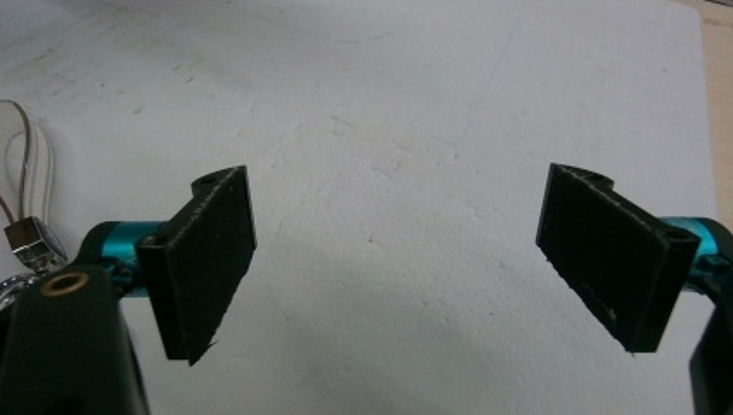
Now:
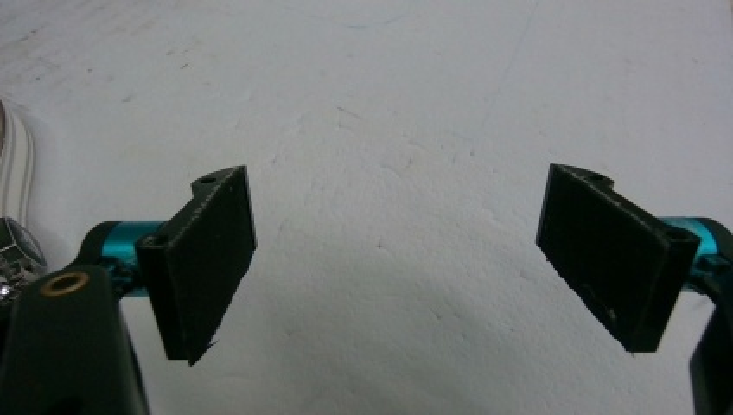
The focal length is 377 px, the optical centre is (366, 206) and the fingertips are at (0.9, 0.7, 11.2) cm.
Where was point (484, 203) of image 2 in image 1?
[467, 201]
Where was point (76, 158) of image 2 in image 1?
[92, 164]
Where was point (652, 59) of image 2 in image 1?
[626, 69]
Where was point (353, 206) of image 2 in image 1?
[346, 205]
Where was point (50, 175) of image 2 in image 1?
[69, 180]
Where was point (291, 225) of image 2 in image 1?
[289, 223]
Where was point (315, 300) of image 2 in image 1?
[312, 290]
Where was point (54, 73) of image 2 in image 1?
[70, 88]
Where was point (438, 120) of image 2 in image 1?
[424, 126]
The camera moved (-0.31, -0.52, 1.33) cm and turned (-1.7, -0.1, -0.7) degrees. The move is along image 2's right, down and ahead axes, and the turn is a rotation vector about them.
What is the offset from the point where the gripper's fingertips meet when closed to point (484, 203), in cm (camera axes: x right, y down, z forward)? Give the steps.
Match in image 1: (467, 201)
Lens distortion: small
Corrected for the turn = (467, 201) rotated by (1.7, 0.1, 0.7) degrees = (468, 191)
Shift in x = 468 - 484 = -16 px
Pixels from centre = 468 - 366 = 102 px
Depth = (focal length * move right - pixels from centre * move ahead) / shift = (377 * (-0.31) - 102 * 1.33) / (-16) = (-116.87 - 135.66) / (-16) = -252.53 / (-16) = 15.8 cm
Right of the camera = (x - centre x) * depth / focal length = (484 - 366) * 15.8 / 377 = 4.9 cm
Down from the camera = (y - centre y) * depth / focal length = (203 - 206) * 15.8 / 377 = -0.1 cm
Offset = (right, down, depth) - fingertips = (4.9, -0.1, 15.8) - (0.9, 0.7, 11.2) = (4.0, -0.8, 4.6) cm
Between the fingers? no
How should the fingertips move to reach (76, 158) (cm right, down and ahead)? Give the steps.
Match in image 1: (92, 164)
Lens distortion: small
Corrected for the turn = (92, 164) rotated by (1.7, 0.1, 0.7) degrees = (93, 149)
Shift in x = 93 - 76 = 17 px
Pixels from centre = 93 - 366 = -273 px
Depth = (focal length * move right - pixels from centre * move ahead) / shift = (377 * (-0.31) - (-273) * 1.33) / 17 = (-116.87 - (-363.09)) / 17 = 246.22 / 17 = 14.5 cm
Right of the camera: about -11.3 cm
Down from the camera: about -1.9 cm
Offset = (right, down, depth) - fingertips = (-11.3, -1.9, 14.5) - (0.9, 0.7, 11.2) = (-12.2, -2.6, 3.3) cm
Between the fingers? no
